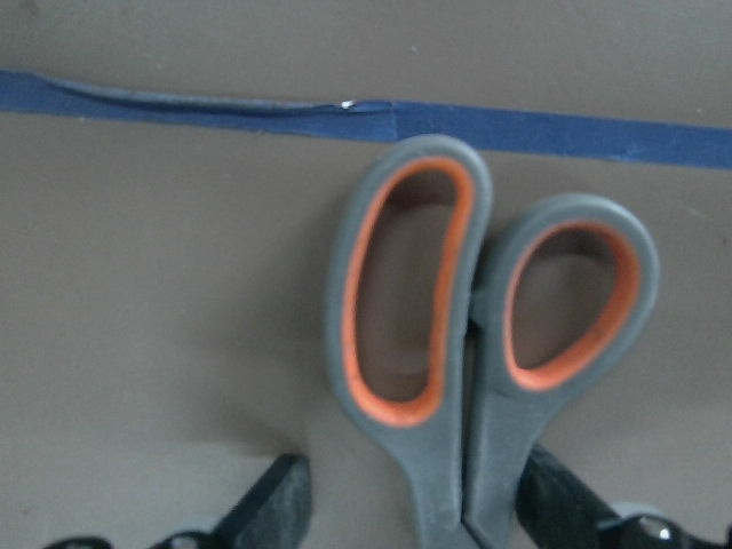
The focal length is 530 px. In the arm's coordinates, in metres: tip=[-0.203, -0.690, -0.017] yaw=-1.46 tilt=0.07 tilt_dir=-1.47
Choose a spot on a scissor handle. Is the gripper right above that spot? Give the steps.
Scissor handle: pixel (418, 429)
Going straight down, the gripper lands at: (407, 467)
Error right in the picture ≈ -0.001 m
Error up in the picture ≈ 0.021 m
Picture right, in the arm's axes = (cos(yaw), sin(yaw)) = (cos(-1.46), sin(-1.46)) = (0.111, -0.994)
Picture up, in the arm's axes = (-sin(yaw), cos(yaw)) = (0.994, 0.111)
Move = error right × picture right + error up × picture up = -0.001 × (0.111, -0.994) + 0.021 × (0.994, 0.111) = (0.021, 0.003) m
Goal = tip + move = (-0.203, -0.690) + (0.021, 0.003) = (-0.182, -0.687) m
Distance to move = √(0.021² + 0.003²) = 0.021 m
Lined up (within 0.02 m)? 0.021 ≥ 0.02, so no
